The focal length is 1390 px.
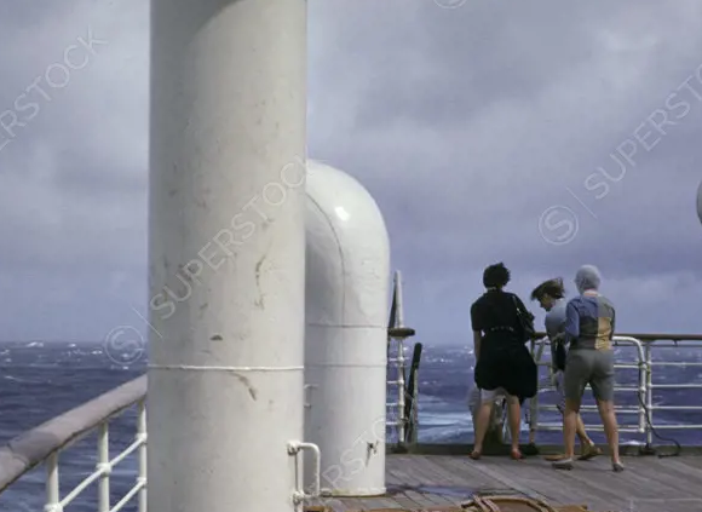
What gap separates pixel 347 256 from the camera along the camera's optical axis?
9.77 meters

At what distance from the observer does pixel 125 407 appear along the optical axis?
5139mm

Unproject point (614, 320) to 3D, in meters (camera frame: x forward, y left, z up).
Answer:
(11.37, -2.15, -0.53)

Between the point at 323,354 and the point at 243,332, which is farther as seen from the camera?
the point at 323,354

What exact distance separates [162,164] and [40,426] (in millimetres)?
1151

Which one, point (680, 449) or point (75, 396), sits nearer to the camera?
point (680, 449)

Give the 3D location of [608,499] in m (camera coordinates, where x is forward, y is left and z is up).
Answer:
(10.08, -1.87, -1.77)

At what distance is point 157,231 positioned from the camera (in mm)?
3461

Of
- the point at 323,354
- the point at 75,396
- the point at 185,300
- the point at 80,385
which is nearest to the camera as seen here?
the point at 185,300

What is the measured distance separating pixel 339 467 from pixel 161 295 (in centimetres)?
656

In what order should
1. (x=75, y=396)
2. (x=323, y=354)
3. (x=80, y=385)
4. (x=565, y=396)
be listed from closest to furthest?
1. (x=323, y=354)
2. (x=565, y=396)
3. (x=75, y=396)
4. (x=80, y=385)

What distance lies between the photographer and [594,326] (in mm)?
11207

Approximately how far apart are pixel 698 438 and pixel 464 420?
46.3 ft

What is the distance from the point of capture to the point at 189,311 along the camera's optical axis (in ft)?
11.2

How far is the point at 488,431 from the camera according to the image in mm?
12652

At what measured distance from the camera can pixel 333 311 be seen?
32.1ft

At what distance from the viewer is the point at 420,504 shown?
9.51m

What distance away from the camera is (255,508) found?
3471mm

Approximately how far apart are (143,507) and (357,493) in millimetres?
4246

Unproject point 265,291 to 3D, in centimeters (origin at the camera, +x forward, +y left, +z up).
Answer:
(343, 21, -9)

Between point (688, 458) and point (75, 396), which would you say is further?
point (75, 396)

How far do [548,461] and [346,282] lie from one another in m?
3.18

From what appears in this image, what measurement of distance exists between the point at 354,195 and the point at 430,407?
36.9 m
